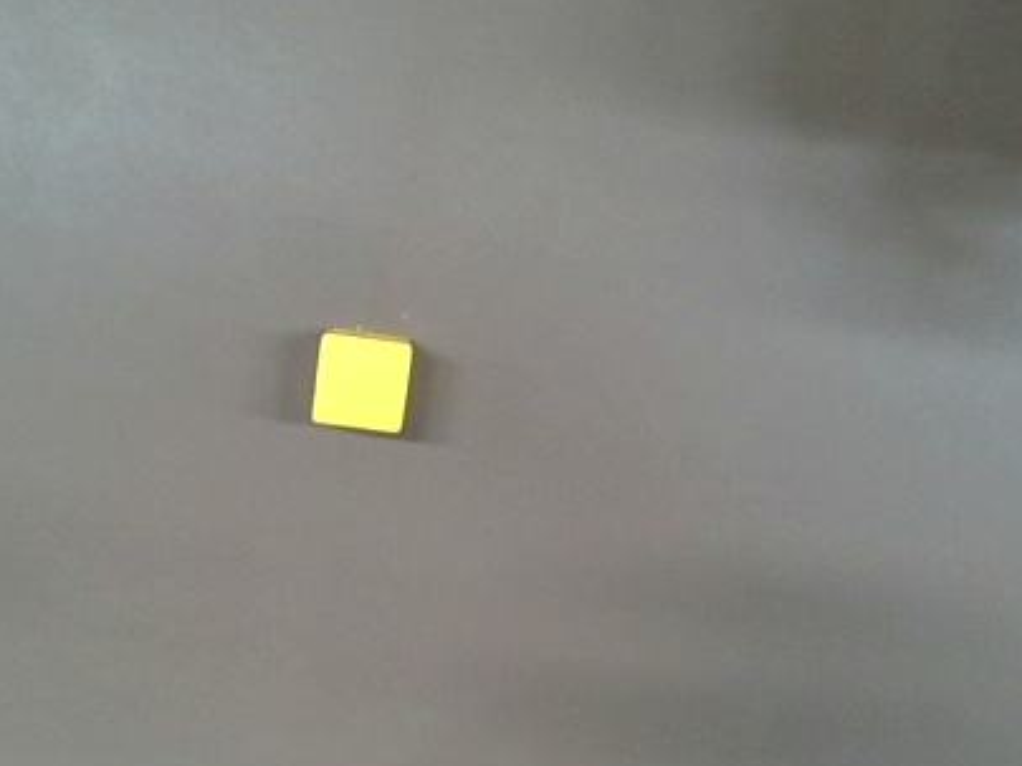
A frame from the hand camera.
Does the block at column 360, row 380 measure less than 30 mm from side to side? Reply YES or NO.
NO
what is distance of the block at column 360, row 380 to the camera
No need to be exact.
533 mm
